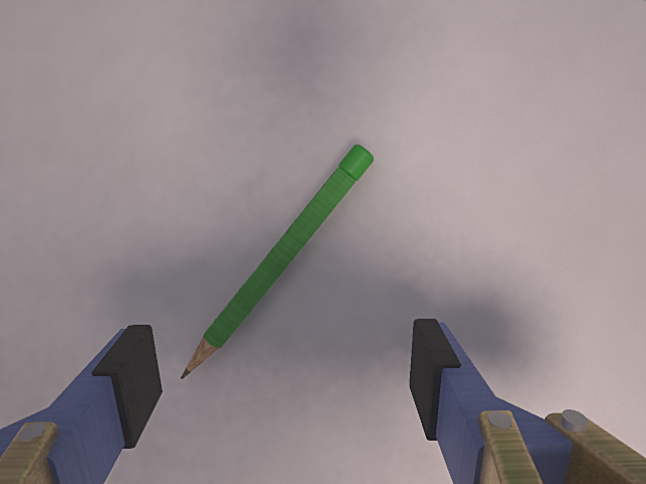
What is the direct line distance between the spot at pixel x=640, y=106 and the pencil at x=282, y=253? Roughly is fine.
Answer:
About 13 centimeters.
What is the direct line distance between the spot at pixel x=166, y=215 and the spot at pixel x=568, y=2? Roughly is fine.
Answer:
About 18 centimeters.
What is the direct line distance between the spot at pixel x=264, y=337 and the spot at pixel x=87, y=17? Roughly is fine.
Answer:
About 20 centimeters.
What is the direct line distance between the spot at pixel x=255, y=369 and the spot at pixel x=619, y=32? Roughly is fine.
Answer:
About 18 centimeters.
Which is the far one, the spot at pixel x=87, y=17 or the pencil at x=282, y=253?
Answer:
The spot at pixel x=87, y=17.
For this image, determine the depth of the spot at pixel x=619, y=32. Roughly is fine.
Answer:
About 14 centimeters.
